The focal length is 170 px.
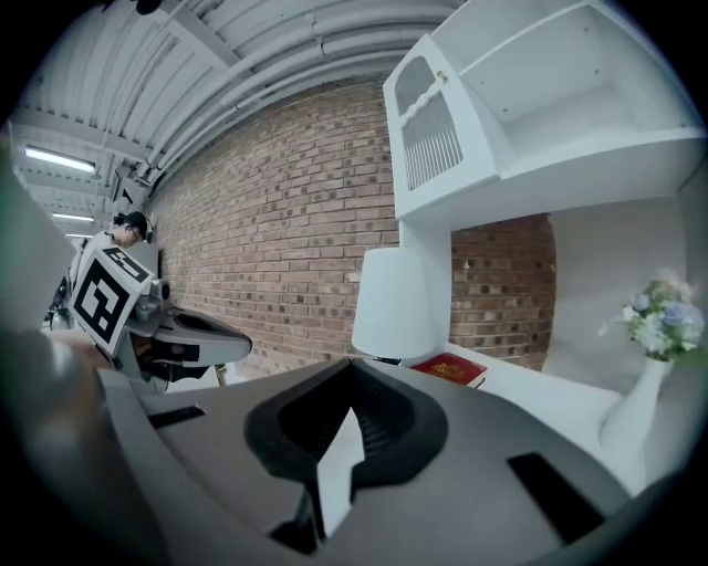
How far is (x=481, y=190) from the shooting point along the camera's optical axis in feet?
0.839

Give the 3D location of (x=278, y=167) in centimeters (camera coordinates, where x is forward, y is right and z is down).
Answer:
(85.7, -47.0, -69.0)

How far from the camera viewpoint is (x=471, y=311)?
63.8 cm

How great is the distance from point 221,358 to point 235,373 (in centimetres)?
131.4

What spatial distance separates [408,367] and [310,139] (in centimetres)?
123.6

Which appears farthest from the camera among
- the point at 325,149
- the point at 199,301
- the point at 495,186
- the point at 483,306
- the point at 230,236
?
the point at 199,301

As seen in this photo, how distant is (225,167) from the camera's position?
993 millimetres

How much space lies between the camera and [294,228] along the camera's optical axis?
2.728 ft

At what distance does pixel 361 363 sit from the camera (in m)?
0.099

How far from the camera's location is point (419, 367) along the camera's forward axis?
47.0 centimetres

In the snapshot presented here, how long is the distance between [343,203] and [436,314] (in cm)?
63.4

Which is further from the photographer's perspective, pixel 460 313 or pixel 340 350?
pixel 340 350

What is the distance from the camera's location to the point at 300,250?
2.709 ft

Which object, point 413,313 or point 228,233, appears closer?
point 413,313

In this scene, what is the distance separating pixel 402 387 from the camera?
69mm

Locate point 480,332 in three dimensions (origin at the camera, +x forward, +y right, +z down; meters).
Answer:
(0.628, 0.561, 0.234)

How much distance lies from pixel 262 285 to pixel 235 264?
0.938ft

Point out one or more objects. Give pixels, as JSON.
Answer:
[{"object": "ribbed metal roof", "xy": [243, 66]}]
